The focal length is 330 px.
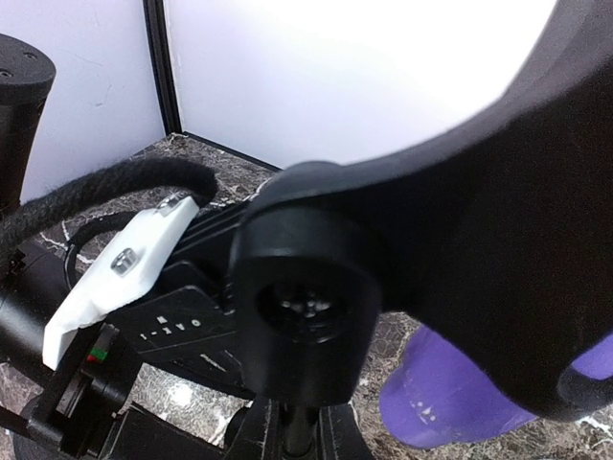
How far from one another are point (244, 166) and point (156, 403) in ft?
1.299

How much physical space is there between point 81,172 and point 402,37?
0.590 metres

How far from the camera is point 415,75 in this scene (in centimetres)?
34.7

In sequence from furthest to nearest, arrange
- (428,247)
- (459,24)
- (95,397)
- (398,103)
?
(398,103)
(459,24)
(95,397)
(428,247)

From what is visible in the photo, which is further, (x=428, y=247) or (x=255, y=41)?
(x=255, y=41)

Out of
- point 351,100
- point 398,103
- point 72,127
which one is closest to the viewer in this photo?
point 398,103

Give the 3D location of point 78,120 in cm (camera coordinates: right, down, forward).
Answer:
(-40.3, -20.2, 48.7)

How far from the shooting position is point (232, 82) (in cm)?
52.2

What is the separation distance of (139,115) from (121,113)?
0.046 m

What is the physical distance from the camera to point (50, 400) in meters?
0.077

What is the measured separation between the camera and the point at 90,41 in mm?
436

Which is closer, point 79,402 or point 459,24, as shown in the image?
point 79,402

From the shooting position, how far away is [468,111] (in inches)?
13.06

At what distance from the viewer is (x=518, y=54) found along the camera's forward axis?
259 millimetres

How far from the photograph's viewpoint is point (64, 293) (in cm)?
10.7

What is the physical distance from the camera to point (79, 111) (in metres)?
0.483

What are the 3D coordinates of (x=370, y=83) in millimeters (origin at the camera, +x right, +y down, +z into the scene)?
(94, -189, 388)

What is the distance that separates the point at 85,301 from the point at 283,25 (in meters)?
0.454

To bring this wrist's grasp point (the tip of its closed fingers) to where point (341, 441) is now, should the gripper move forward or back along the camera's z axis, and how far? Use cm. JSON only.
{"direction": "back", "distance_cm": 3.1}

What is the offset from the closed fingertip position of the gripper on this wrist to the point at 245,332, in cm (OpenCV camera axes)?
(-0.9, -3.5, -4.1)

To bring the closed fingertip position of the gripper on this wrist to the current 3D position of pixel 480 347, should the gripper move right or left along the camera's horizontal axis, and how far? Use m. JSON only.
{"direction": "right", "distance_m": 0.029}

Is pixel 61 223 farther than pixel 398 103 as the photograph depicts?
Yes

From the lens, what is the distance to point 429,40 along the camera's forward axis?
1.021 feet

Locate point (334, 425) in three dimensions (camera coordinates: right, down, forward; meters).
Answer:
(0.009, 0.046, 0.068)

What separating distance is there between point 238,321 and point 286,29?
0.463 m

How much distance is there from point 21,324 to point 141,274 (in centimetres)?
8.3

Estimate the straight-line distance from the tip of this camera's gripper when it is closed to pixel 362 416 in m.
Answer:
0.217
